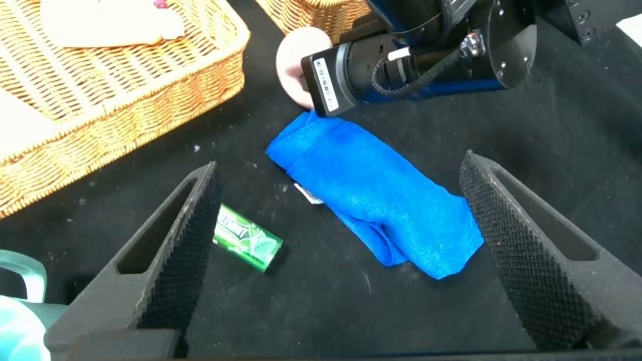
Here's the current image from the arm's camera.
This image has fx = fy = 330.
Would the blue towel located at [411, 221] be narrow enough for fingers opened to 6 centimetres? True or false?
False.
To reach the blue towel located at [411, 221], does the green packet need to go left or right, judging by the image?
right
